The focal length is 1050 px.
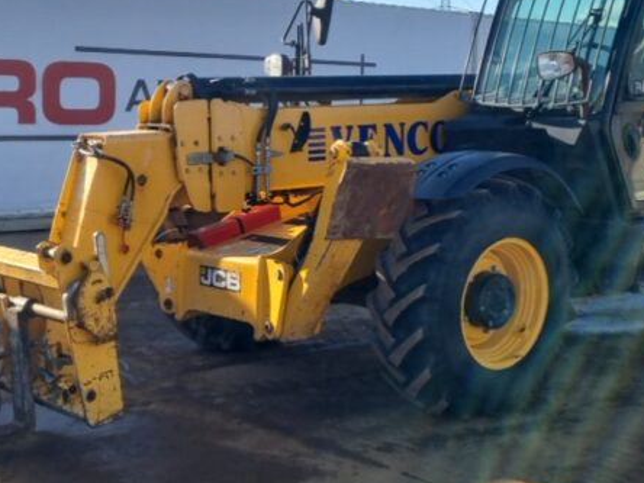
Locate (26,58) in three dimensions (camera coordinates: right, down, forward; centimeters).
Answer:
(-345, -214, 1206)

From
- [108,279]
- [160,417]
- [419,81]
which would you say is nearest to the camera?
[108,279]

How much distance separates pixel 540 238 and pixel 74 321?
2463 mm

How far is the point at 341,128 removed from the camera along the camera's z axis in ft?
19.1

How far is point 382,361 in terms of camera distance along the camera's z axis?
5029 mm

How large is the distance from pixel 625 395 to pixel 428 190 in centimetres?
187

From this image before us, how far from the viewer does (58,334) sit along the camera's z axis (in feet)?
14.6

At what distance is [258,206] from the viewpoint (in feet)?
18.2

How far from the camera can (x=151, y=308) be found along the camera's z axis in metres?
8.11

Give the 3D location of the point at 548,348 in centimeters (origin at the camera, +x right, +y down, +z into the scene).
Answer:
(118, 56, 552)

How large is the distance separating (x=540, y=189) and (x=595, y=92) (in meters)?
0.70

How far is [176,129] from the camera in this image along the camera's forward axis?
5.00m

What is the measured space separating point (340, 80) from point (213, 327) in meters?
1.73

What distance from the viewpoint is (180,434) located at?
16.7ft

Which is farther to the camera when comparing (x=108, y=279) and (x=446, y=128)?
(x=446, y=128)

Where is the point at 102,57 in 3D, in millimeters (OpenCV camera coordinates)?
(-2679, -2247, 12611)

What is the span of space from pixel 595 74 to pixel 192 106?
2.42 m

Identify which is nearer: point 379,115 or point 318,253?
point 318,253

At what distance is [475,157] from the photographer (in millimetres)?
5347

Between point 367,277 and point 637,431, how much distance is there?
1.55 meters

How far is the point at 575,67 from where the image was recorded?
591 cm

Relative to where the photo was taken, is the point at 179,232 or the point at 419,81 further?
the point at 419,81

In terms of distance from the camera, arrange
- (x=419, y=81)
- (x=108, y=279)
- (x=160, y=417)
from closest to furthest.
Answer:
(x=108, y=279), (x=160, y=417), (x=419, y=81)
